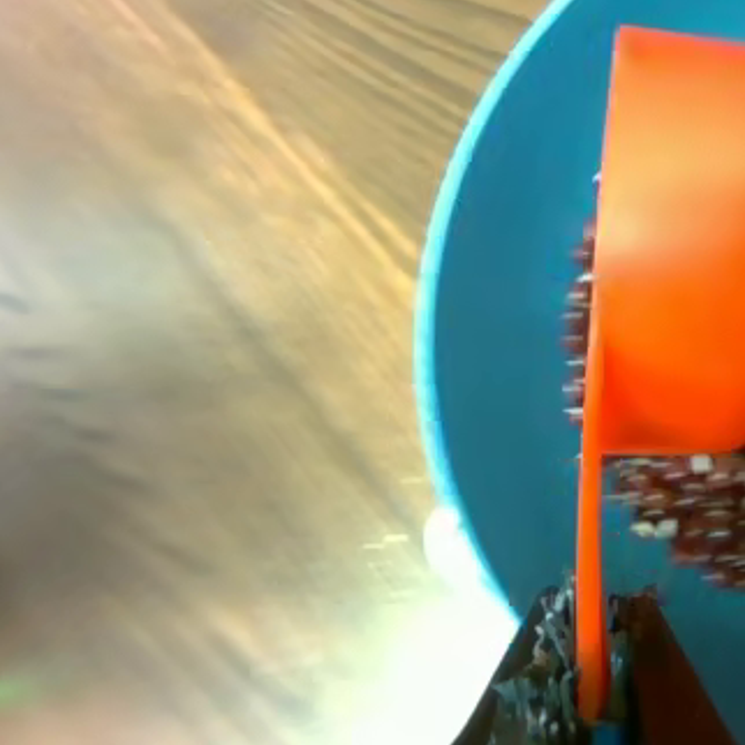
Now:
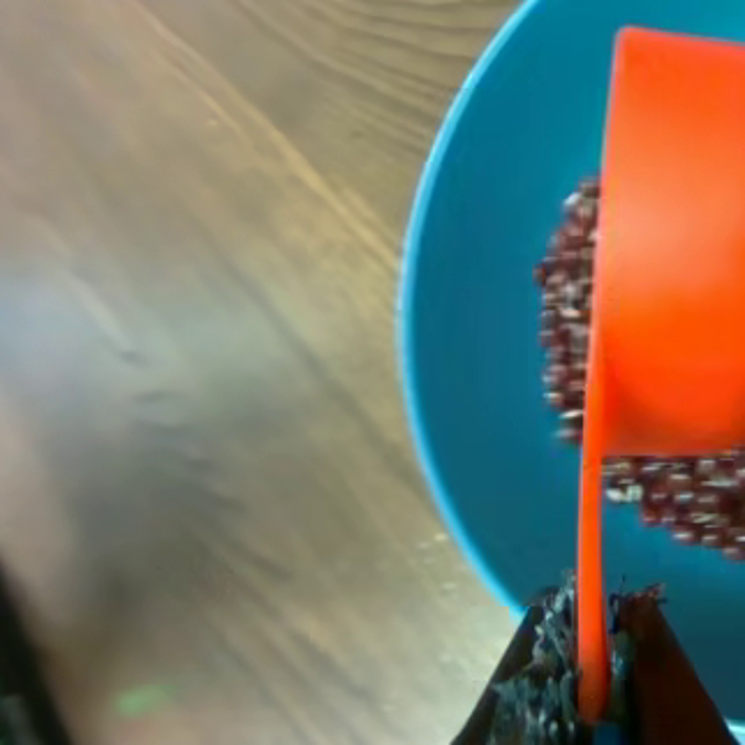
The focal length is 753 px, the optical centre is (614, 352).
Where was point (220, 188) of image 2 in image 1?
[133, 113]
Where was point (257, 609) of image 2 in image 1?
[165, 604]
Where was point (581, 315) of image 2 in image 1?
hidden
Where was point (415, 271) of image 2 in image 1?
[438, 261]
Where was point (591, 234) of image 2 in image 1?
hidden
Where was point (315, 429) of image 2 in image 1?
[245, 405]
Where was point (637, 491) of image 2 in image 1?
[670, 527]
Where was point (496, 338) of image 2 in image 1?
[518, 343]
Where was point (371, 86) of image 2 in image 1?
[332, 15]
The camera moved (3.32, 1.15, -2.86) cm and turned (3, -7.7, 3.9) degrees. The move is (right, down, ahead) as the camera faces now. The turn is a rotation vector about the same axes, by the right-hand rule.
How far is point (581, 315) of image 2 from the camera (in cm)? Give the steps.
In image 1: hidden, so can't triangulate
Depth ≈ 20.8 cm
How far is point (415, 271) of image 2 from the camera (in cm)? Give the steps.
In image 1: (438, 261)
Lens distortion: small
With the camera's turn undone = (438, 261) rotated by (-3, 7.7, -3.9) degrees = (538, 311)
Parallax in x = 538 - 415 = 123 px
Pixels from centre = 538 - 614 = -76 px
Depth = (focal length * move right - pixels from centre * move ahead) / parallax = (753 * 3.32 - (-76) * (-2.86)) / 123 = (2499.96 - 217.36) / 123 = 2282.6 / 123 = 18.6 cm
